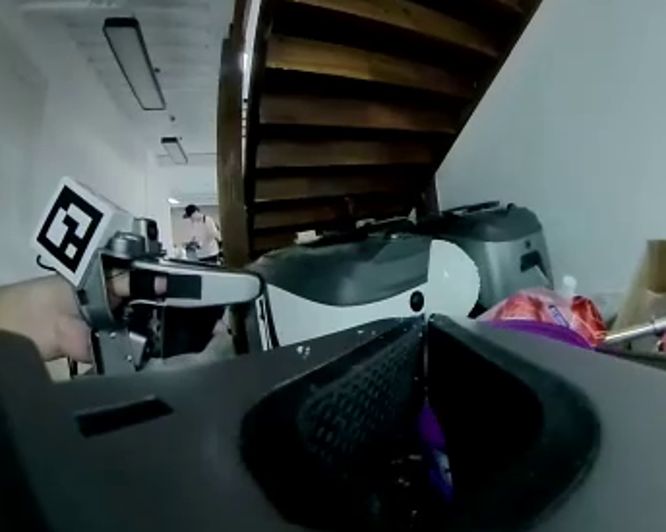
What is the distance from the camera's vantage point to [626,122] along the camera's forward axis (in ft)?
2.328

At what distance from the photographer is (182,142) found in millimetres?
3747

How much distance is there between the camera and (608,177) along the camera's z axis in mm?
867

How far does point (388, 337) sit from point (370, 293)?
59.3 centimetres

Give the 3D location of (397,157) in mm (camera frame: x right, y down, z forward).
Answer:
(390, -675, 1728)

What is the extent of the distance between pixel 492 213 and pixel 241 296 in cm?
111.6

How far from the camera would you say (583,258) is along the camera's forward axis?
3.615 ft

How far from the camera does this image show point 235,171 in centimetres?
167.9

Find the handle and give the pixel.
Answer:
(430, 442)

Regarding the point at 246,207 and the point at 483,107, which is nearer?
the point at 483,107

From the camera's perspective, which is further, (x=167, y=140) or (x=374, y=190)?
(x=167, y=140)

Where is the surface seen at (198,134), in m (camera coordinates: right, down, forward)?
(-1.950, -1.671, 3.819)

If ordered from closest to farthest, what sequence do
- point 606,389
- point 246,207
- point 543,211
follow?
1. point 606,389
2. point 543,211
3. point 246,207

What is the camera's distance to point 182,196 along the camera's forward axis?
436.6 cm

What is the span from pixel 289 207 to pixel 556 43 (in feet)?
6.083

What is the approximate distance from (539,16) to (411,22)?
2.373 ft

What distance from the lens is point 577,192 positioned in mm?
1028

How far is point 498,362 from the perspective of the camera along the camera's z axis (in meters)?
0.075
